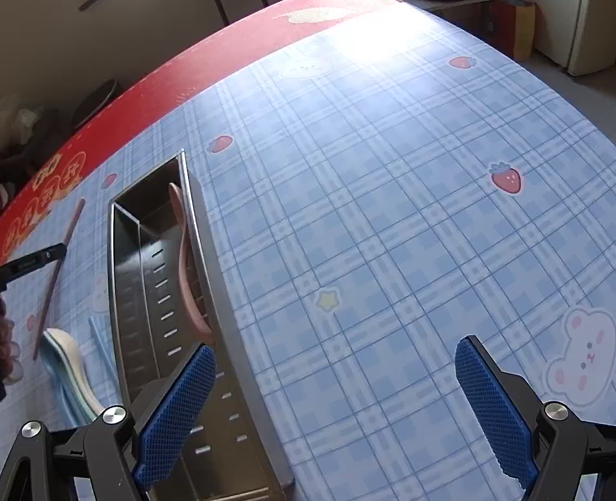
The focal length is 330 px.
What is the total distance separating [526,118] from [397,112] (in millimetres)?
119

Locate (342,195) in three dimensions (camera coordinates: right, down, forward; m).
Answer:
(0.026, -0.042, 0.250)

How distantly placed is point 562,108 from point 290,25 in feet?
1.277

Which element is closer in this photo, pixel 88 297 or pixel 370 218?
pixel 370 218

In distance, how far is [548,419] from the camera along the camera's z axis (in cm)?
5.8

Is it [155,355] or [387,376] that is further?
[155,355]

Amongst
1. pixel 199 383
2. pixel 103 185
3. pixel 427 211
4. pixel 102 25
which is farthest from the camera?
pixel 102 25

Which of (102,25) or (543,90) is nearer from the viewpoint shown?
(543,90)

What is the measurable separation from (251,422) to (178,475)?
96 millimetres

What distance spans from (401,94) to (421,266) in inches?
6.90

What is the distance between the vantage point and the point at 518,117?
9.16 inches

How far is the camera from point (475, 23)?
42.28 inches

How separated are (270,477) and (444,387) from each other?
0.360 ft

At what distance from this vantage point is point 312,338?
209 mm

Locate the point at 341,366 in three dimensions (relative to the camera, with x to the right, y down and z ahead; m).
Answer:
(0.020, 0.071, 0.195)

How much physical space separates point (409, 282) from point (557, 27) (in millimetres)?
1679

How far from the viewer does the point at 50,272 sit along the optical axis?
0.348 m

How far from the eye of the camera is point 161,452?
0.071m

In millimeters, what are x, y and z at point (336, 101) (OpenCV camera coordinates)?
(26, -146, 302)

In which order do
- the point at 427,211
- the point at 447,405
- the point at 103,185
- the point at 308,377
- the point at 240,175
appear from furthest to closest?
the point at 103,185 > the point at 240,175 > the point at 427,211 > the point at 308,377 > the point at 447,405

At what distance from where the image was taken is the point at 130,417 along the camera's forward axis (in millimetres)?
70

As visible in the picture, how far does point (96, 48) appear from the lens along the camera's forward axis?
876 mm

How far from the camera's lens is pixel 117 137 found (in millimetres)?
428
